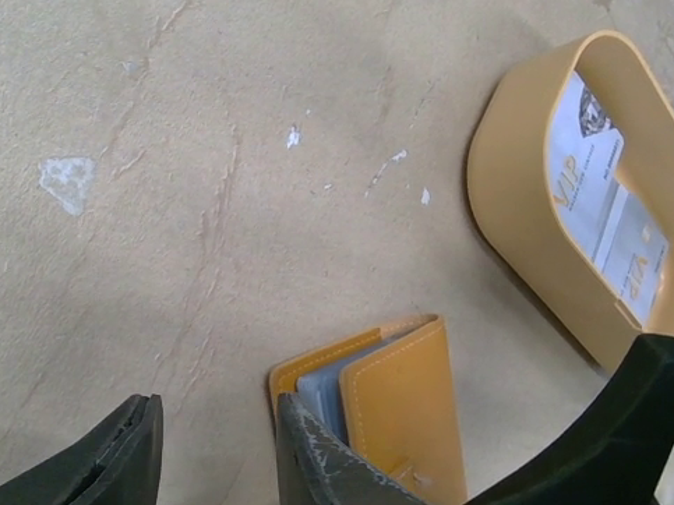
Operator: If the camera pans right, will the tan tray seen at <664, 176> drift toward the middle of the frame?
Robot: yes
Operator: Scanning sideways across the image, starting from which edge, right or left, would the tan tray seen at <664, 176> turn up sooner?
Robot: right
